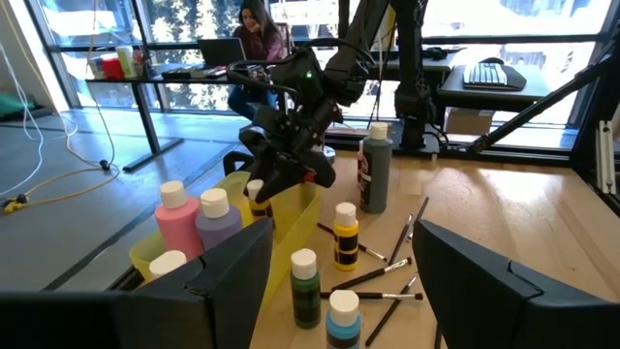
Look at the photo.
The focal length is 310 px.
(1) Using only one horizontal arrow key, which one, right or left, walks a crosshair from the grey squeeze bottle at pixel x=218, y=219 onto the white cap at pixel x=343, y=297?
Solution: right
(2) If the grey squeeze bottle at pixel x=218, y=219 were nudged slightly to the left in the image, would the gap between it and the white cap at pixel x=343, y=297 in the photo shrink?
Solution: no
